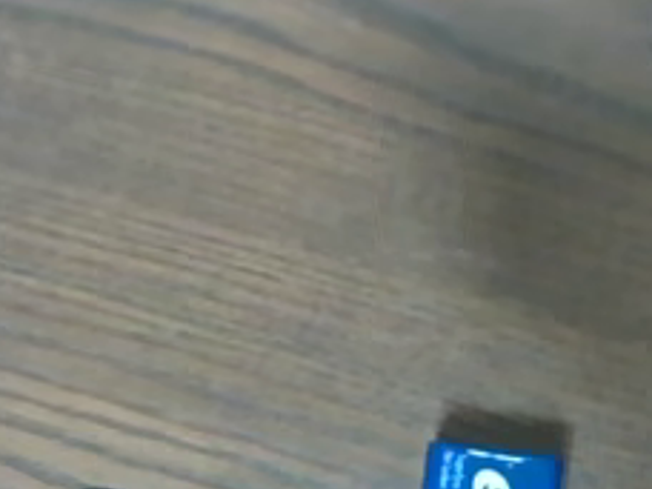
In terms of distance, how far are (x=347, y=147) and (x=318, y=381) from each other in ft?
0.256

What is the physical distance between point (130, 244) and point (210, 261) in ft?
0.089

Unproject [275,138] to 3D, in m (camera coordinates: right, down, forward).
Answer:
(-0.015, -0.036, 0.325)

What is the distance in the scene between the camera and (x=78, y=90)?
34.5cm

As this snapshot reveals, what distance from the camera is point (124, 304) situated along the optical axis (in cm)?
32.0

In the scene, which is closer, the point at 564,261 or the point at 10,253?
the point at 564,261

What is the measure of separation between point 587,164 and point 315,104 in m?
0.094

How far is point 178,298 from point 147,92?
0.074 metres

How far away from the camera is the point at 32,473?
31.1 cm

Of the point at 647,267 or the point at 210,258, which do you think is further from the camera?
the point at 210,258

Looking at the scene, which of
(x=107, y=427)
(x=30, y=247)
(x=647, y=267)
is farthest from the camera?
(x=30, y=247)

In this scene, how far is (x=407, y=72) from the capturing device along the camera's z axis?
1.056ft

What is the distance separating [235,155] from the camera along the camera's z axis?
1.070 ft

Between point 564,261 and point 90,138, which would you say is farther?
point 90,138

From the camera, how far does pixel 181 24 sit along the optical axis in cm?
34.4

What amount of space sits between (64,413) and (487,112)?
0.534ft

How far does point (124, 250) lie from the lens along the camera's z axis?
325 millimetres

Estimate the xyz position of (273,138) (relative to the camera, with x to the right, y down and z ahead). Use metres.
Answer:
(-0.016, -0.036, 0.325)

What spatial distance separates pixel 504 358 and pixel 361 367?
45mm

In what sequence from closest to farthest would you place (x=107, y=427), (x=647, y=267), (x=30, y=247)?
1. (x=647, y=267)
2. (x=107, y=427)
3. (x=30, y=247)

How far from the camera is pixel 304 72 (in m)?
0.329

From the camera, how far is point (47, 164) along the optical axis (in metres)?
0.339

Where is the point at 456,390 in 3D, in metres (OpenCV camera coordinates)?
(0.041, 0.045, 0.290)
